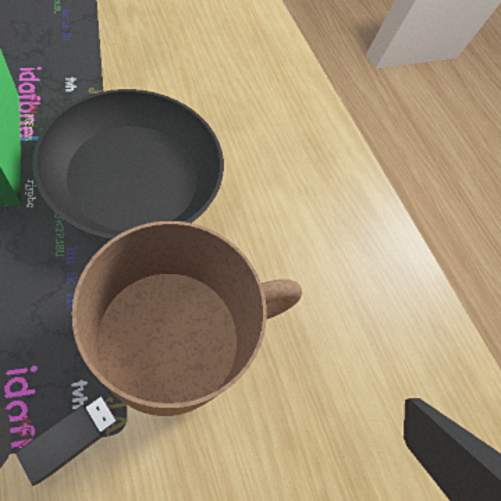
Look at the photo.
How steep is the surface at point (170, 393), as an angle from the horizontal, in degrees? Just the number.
0
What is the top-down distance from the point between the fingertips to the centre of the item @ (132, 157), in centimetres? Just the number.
16
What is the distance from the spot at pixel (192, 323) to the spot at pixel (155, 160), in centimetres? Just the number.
12
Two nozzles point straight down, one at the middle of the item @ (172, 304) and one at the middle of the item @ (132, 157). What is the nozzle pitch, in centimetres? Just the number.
11
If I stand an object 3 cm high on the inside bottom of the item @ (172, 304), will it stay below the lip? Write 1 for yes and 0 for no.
1
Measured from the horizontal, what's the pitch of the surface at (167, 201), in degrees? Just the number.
0
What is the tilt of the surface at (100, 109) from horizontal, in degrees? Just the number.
57
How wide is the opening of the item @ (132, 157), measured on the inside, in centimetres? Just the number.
11
